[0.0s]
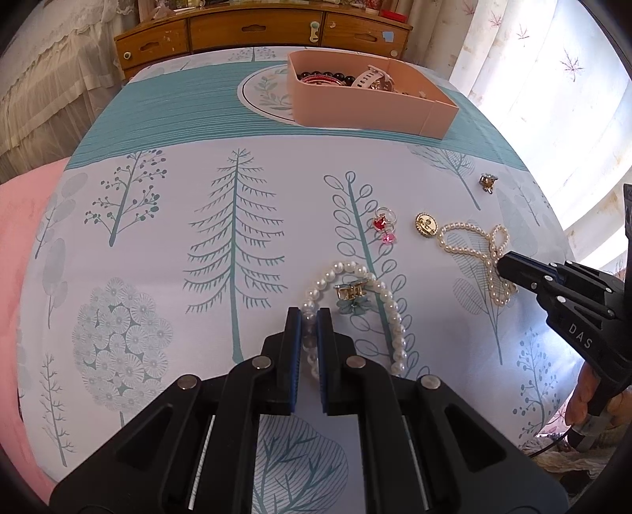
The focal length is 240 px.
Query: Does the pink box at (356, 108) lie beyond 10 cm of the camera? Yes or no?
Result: yes
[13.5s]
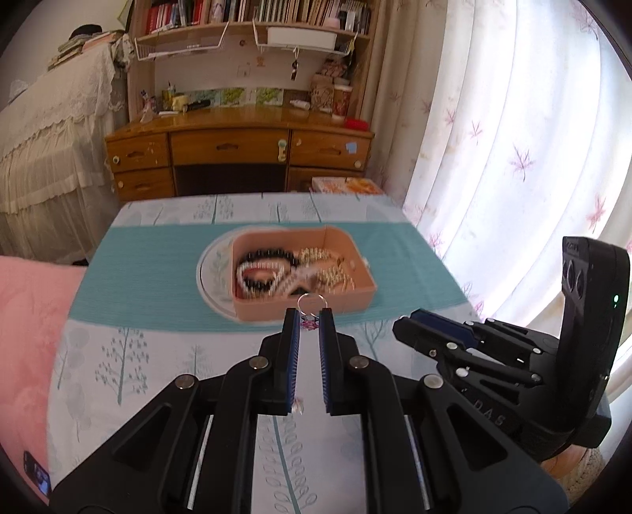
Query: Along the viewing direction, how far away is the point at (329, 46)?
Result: 93.8 cm
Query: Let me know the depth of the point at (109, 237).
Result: 35.3 cm
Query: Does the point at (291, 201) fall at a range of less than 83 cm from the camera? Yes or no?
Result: yes
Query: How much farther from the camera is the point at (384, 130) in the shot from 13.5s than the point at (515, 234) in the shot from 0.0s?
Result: 83.2 cm
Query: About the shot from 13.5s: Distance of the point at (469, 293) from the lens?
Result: 53.3 cm
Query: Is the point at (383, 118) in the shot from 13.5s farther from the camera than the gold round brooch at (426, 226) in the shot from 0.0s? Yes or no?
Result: yes
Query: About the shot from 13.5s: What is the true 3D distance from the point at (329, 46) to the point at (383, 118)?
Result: 50.9 cm
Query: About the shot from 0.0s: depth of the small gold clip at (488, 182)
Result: 19.8 cm
